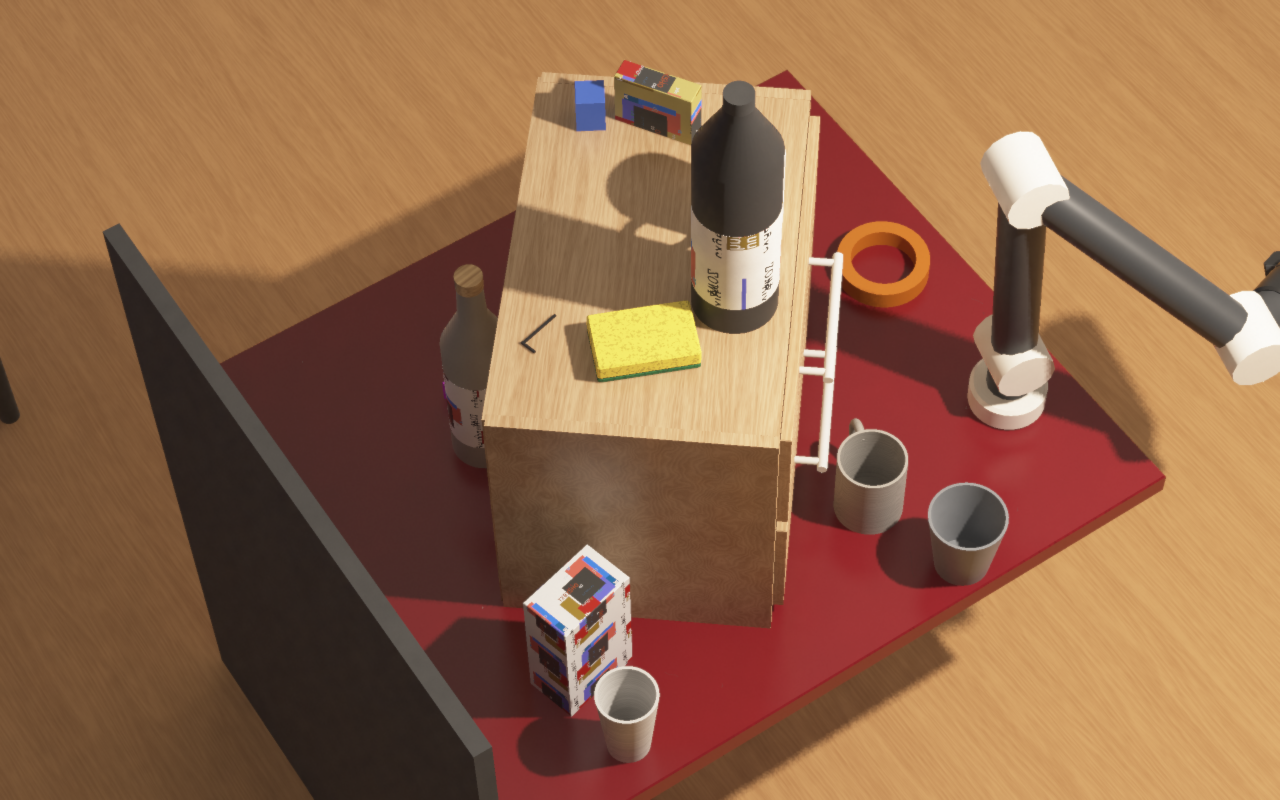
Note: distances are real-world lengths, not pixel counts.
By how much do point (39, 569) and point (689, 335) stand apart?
4.449 feet

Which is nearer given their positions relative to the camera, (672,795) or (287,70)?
(672,795)

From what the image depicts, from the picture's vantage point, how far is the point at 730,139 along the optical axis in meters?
2.555

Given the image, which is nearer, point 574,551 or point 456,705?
point 456,705

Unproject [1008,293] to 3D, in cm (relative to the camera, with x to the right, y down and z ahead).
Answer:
(38.8, -11.2, 292.9)

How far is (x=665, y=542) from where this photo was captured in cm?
284.6

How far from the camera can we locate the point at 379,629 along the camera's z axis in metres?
2.651

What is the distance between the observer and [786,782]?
354.4cm

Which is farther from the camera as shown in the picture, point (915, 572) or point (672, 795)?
point (672, 795)

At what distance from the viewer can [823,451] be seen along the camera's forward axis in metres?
2.981

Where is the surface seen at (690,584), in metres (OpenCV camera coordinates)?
(0.053, 0.193, 2.909)

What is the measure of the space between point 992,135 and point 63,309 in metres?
1.389

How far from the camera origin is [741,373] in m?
2.737

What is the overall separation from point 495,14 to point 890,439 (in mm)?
1540

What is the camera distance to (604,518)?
2.821 m

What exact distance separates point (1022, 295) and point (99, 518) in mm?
1453

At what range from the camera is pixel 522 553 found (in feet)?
9.491
